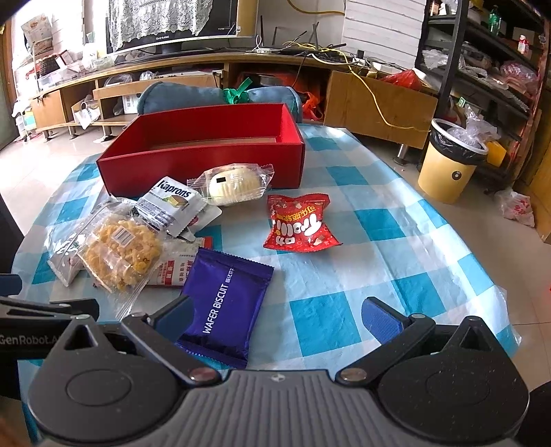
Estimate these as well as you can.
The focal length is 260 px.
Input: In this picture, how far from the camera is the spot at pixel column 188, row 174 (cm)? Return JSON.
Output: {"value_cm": 31.2}
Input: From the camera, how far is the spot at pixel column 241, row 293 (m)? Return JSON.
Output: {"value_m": 0.223}
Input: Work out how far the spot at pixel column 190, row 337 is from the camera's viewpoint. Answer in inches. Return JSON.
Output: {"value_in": 7.5}
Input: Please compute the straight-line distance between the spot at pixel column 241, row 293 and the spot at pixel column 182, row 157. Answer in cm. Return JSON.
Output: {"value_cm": 18.6}
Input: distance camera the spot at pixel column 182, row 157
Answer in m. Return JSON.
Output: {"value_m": 0.292}
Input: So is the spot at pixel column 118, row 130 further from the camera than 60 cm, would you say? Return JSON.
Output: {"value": true}
